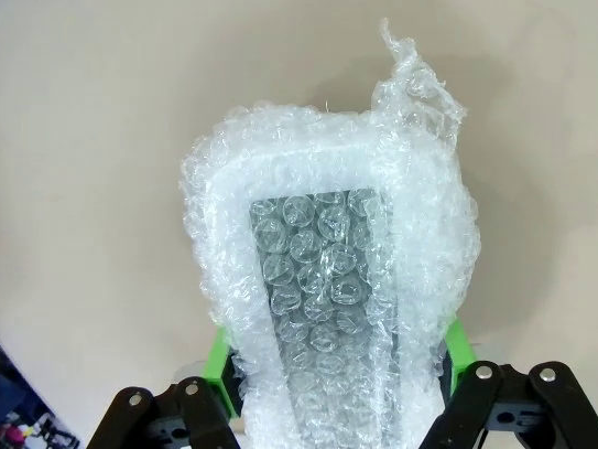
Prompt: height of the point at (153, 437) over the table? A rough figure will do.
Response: Its height is 0.11 m.

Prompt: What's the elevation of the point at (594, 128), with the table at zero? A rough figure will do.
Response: Its height is 0.00 m.

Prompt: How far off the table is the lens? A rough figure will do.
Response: The camera is at 0.16 m.

